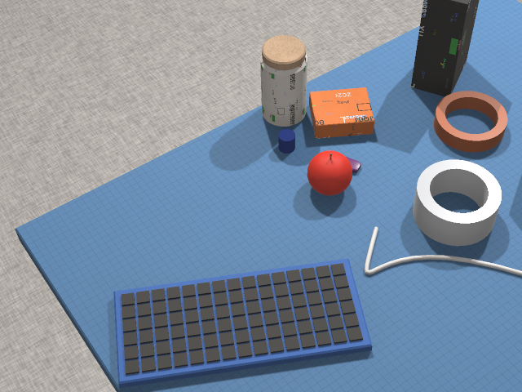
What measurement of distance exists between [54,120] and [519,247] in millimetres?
1602

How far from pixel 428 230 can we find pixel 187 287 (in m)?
0.325

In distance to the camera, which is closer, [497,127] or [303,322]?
[303,322]

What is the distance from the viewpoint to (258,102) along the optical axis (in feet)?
7.976

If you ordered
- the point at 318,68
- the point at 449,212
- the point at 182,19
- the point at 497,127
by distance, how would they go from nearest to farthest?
the point at 449,212 < the point at 497,127 < the point at 318,68 < the point at 182,19

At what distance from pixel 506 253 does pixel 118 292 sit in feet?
1.645

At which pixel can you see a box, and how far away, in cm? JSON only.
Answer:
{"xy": [341, 113], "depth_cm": 124.9}

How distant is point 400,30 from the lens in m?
2.619

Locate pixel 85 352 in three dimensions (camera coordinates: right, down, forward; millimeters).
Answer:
(-395, 351, 1927)

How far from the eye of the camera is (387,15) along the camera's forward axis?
2668 mm

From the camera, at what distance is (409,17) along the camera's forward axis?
104.63 inches

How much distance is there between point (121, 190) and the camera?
47.23 inches

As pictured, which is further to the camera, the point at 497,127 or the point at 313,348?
the point at 497,127

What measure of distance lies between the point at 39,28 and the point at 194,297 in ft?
6.013

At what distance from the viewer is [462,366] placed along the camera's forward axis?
3.320ft

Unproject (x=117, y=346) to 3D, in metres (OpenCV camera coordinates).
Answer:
(-0.172, 0.180, 1.025)

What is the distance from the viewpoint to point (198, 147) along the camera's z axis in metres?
1.250

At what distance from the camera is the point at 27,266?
2083 millimetres
